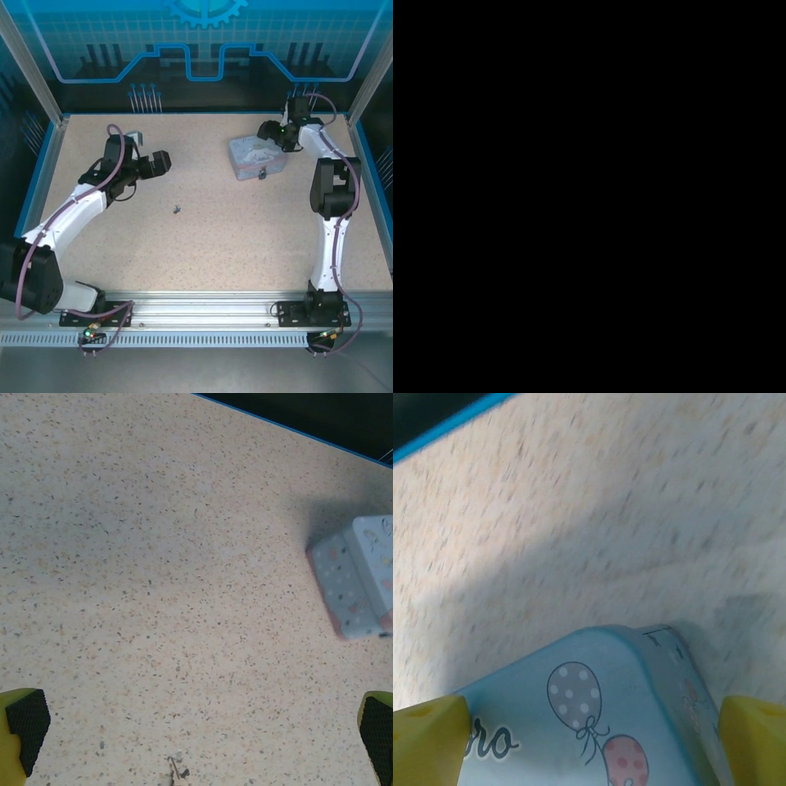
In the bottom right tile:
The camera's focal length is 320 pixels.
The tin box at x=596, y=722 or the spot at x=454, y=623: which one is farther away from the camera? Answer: The spot at x=454, y=623 is deeper.
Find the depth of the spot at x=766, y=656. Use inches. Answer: Looks like 5.1 in.
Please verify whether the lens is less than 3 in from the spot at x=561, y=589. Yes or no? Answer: No
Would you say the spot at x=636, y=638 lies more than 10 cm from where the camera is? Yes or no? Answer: No
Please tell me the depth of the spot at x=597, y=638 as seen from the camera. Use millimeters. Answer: I'd say 83 mm.
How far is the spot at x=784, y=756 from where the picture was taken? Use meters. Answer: 0.063 m or so.
